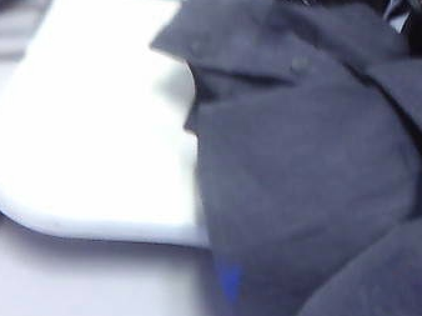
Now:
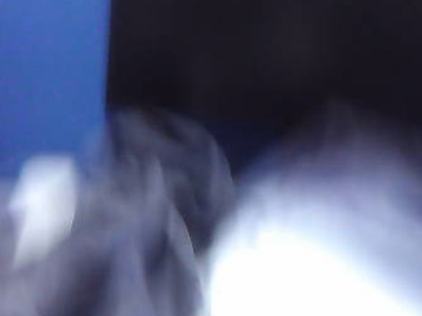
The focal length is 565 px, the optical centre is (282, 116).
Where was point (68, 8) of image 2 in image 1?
out of view
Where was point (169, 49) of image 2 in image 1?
out of view
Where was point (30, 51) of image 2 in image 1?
out of view
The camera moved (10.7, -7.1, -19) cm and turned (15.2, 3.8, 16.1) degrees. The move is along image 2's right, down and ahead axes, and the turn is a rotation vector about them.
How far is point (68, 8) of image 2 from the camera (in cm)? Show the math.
Same point in image 1: out of view, so can't triangulate
Estimated depth ≈ 77.5 cm
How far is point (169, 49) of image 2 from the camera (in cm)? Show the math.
Same point in image 1: out of view, so can't triangulate
Estimated depth ≈ 71.1 cm
